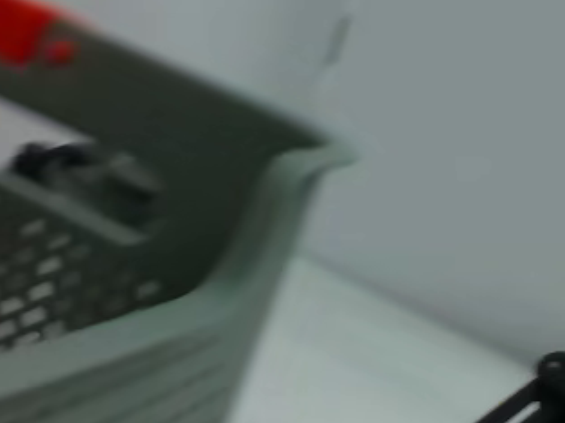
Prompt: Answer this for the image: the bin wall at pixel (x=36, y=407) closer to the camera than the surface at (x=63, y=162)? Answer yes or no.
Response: Yes

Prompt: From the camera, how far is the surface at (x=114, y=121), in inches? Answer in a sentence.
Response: From the lens, the surface at (x=114, y=121) is about 14.8 in away.

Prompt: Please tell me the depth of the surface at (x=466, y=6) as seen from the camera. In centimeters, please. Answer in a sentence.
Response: The camera is separated from the surface at (x=466, y=6) by 85.8 cm.

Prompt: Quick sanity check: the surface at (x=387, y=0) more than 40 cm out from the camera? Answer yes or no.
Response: Yes

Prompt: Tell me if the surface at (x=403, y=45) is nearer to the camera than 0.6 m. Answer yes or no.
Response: No

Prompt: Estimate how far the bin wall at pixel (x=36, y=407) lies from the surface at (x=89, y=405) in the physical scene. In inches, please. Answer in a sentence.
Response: The straight-line distance between the surface at (x=89, y=405) and the bin wall at pixel (x=36, y=407) is 0.8 in.

